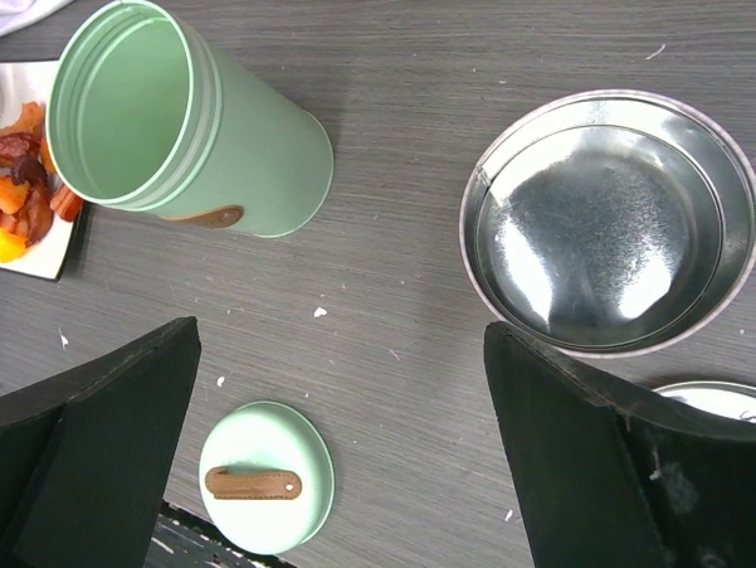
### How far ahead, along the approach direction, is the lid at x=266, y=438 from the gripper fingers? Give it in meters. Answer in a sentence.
The lid at x=266, y=438 lies ahead of the gripper tips, along the gripper axis, by 0.055 meters.

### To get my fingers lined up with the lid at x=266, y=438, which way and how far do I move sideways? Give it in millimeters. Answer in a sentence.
The horizontal offset in the image from the tool tip to the lid at x=266, y=438 is 57 millimeters to the left.

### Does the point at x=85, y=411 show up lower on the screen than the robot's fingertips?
Yes.

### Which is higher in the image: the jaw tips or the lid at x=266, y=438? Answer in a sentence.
In the image, the jaw tips appear higher than the lid at x=266, y=438.

